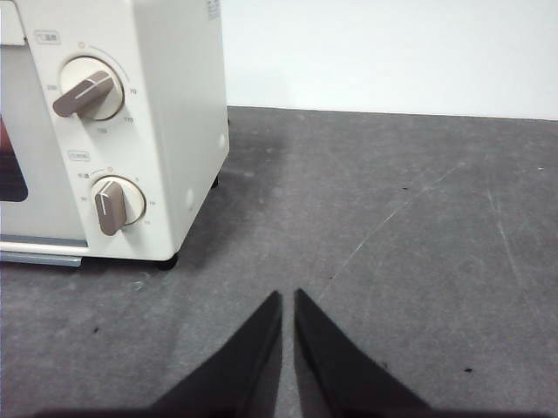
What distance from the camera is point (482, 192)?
0.451m

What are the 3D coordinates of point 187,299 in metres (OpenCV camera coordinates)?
(-0.074, 0.069, 0.295)

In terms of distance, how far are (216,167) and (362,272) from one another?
175 mm

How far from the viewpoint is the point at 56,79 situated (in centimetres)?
22.5

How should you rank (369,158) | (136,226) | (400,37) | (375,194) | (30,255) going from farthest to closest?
(400,37) > (369,158) > (375,194) > (30,255) > (136,226)

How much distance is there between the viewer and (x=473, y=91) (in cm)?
66.0

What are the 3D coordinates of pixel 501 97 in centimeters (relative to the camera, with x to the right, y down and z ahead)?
(36.2, -18.5, 66.3)

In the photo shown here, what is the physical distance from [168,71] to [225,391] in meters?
0.231

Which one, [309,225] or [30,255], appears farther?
[309,225]

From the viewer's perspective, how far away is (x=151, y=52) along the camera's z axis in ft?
0.749

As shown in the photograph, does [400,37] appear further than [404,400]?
Yes

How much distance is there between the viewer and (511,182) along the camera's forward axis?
1.552 feet

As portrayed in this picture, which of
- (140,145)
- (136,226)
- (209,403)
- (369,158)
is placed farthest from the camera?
(369,158)

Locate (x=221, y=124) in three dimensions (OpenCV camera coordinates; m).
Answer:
(-0.066, -0.087, 0.407)

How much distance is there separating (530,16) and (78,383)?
727 millimetres

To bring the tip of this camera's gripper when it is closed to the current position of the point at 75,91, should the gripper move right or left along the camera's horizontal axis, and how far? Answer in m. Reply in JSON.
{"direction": "left", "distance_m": 0.115}

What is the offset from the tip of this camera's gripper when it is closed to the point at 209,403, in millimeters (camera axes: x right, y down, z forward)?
(-14, 3, -57)

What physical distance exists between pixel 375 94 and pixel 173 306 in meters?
0.524

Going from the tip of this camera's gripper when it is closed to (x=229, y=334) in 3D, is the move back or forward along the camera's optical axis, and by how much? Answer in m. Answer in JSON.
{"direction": "forward", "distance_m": 0.144}

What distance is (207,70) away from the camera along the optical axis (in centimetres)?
34.4

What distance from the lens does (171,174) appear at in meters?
0.270

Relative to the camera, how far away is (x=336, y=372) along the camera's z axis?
2.96 inches

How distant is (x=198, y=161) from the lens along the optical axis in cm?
32.9

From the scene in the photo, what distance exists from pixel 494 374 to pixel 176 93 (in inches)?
10.89

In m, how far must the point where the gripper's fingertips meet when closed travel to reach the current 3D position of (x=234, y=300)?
0.181

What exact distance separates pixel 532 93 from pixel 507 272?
46.2 cm

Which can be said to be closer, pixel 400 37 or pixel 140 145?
pixel 140 145
